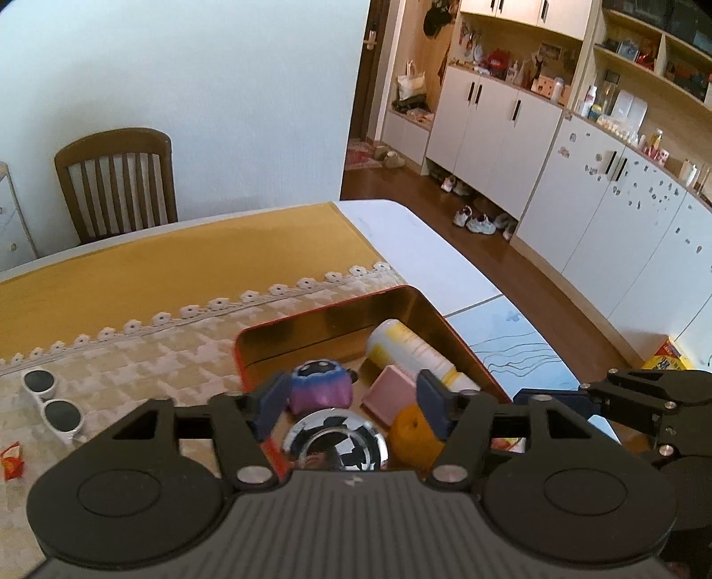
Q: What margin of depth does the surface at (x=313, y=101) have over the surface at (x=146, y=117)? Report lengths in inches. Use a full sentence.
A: How much farther the surface at (x=313, y=101) is than the surface at (x=146, y=117) from the camera: 10.0 inches.
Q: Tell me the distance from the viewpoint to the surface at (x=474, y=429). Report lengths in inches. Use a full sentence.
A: The camera sees the surface at (x=474, y=429) at a depth of 3.1 inches.
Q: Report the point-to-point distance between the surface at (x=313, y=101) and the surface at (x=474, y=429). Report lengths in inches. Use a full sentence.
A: The straight-line distance between the surface at (x=313, y=101) and the surface at (x=474, y=429) is 47.4 inches.
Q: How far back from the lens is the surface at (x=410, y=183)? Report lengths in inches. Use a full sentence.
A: In this image, the depth of the surface at (x=410, y=183) is roughly 95.2 inches.
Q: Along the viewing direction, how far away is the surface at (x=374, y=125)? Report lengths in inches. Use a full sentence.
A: The camera sees the surface at (x=374, y=125) at a depth of 107.8 inches.
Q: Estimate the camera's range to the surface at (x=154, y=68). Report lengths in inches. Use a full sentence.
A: The surface at (x=154, y=68) lies at roughly 26.5 inches from the camera.
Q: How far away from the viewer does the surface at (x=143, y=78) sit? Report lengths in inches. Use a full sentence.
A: The z-distance from the camera to the surface at (x=143, y=78) is 26.7 inches.
